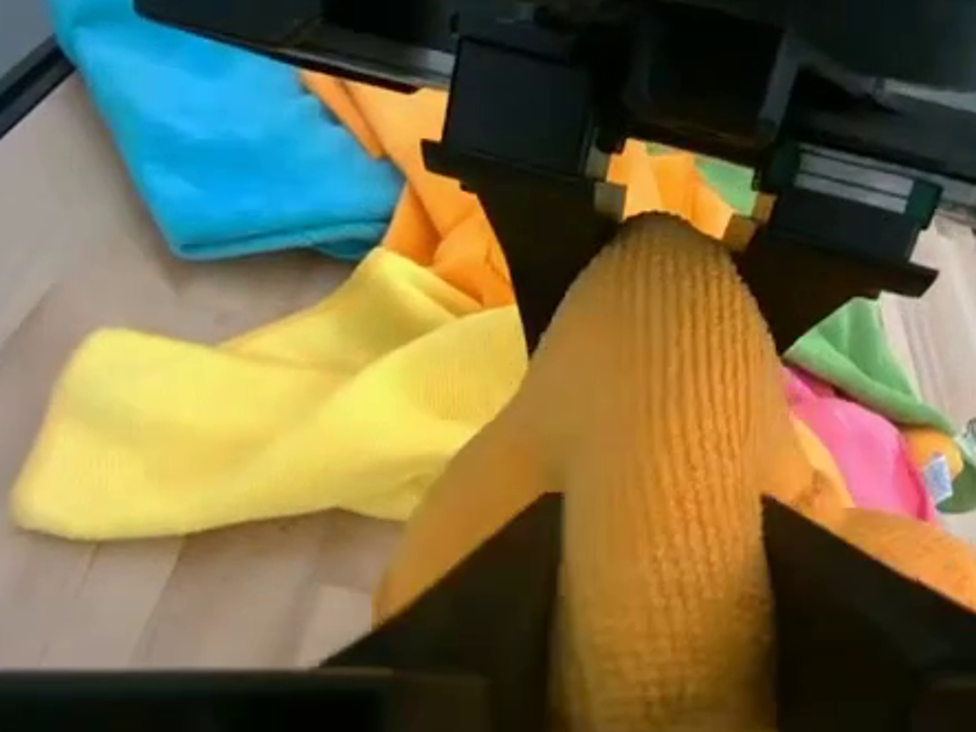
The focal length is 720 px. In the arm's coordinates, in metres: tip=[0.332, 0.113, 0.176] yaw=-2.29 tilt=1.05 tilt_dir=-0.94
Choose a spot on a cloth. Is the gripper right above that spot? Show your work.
Cloth: at (256, 176)
Where the gripper would land: (664, 518)
Offset right in the picture ≈ -0.122 m
Offset up in the picture ≈ 0.237 m
Picture right, in the arm's axes = (cos(yaw), sin(yaw)) = (cos(-2.29), sin(-2.29)) = (-0.659, -0.752)
Picture up, in the arm's axes = (-sin(yaw), cos(yaw)) = (0.752, -0.659)
Move = offset right × picture right + offset up × picture up = -0.122 × (-0.659, -0.752) + 0.237 × (0.752, -0.659) = (0.259, -0.064) m
Goal = tip + move = (0.332, 0.113) + (0.259, -0.064) = (0.591, 0.049) m
Distance to move = √(0.259² + (-0.064)²) = 0.267 m
Lined up (within 0.02 m)? 0.267 ≥ 0.02, so no
